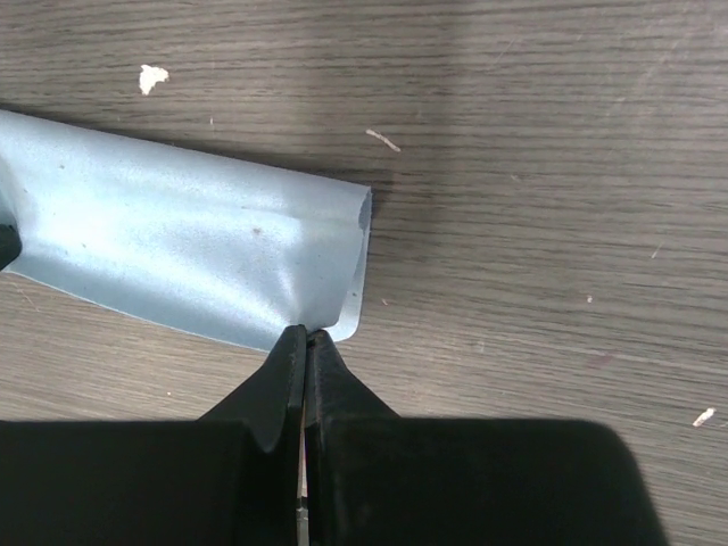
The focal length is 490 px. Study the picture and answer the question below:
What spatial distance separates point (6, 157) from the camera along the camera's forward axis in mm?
146

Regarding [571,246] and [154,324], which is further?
[154,324]

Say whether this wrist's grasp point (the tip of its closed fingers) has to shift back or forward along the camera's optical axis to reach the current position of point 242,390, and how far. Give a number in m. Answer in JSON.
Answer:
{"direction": "back", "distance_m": 0.056}

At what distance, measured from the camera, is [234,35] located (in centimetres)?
11.7

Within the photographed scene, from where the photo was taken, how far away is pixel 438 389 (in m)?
0.171

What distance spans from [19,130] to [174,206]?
5.4 cm

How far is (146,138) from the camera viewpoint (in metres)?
0.139

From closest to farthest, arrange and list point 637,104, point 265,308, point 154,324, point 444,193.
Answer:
1. point 637,104
2. point 444,193
3. point 265,308
4. point 154,324

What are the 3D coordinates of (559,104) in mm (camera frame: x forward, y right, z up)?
(113, 42, 37)

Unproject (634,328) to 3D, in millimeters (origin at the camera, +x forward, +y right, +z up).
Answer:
(141, 73, -15)

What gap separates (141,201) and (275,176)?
0.046 m

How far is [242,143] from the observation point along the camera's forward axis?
5.26 inches

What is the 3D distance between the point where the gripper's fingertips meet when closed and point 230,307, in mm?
30

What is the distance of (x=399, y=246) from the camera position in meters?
0.142

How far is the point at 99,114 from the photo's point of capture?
13.7 cm

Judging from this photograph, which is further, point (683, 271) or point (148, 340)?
point (148, 340)

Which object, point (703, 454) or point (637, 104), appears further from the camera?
point (703, 454)

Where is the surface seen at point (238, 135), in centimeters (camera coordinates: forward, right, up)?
(13.2, -3.5, 3.8)

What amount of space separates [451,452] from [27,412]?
29.7 cm

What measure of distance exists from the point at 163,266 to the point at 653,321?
0.146m

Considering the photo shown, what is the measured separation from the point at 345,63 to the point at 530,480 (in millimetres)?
106

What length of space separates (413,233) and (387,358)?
0.050m

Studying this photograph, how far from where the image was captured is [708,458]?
163 millimetres

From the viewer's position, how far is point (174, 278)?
16.0cm

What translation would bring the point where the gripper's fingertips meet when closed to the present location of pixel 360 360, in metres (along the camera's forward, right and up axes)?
(0.023, 0.017, -0.010)

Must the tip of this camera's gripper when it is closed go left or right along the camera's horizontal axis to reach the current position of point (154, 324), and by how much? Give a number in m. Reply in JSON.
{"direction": "left", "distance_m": 0.064}

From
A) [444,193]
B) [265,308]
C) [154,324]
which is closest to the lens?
[444,193]
